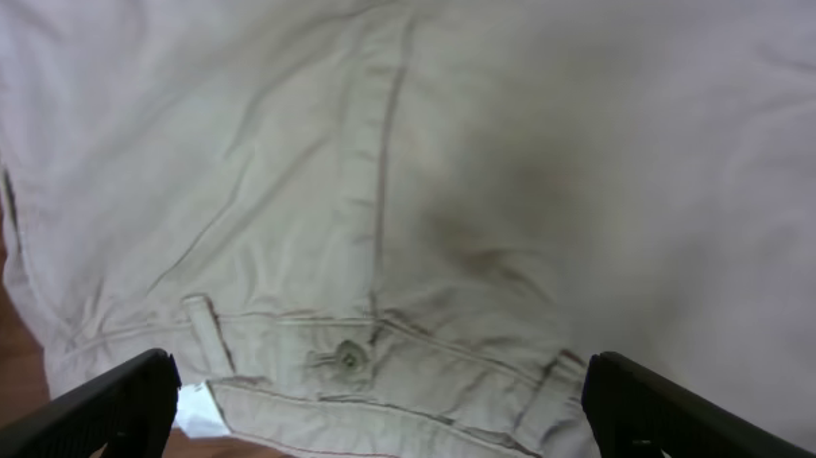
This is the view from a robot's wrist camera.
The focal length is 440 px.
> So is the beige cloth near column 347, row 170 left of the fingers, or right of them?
Left
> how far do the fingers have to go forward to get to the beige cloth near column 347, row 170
About 13.9 cm
